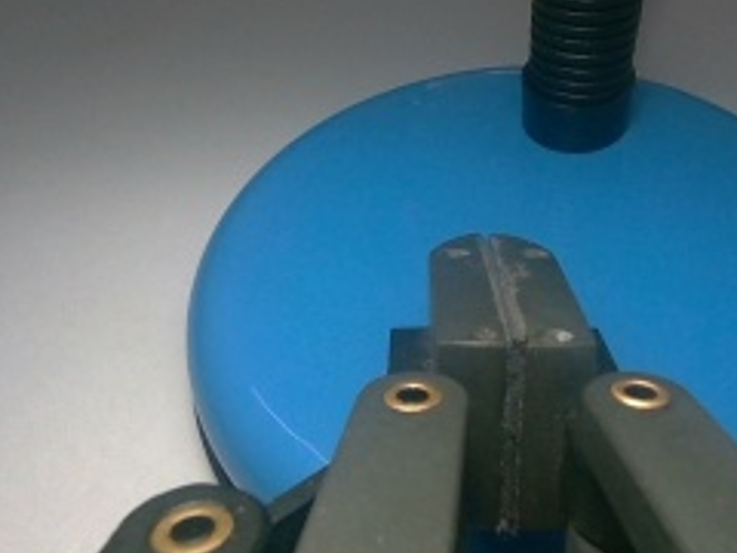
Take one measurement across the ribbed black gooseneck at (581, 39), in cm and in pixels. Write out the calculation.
True span ≈ 2.0 cm
Edge pixels: (532, 35), (633, 45)
Span in the image = sqrt((633 - 532)^2 + (45 - 35)^2) = 101 px
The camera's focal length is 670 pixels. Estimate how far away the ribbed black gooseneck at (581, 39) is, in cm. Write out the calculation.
Distance = focal length * true span / span in the image = 670 * 2.0 / 101 = 13.3 cm
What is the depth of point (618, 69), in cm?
13.8
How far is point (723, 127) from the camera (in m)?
0.151
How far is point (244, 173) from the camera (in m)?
0.184
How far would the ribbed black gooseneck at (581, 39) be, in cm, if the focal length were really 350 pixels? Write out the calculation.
Distance = focal length * true span / span in the image = 350 * 2.0 / 101 = 6.9 cm
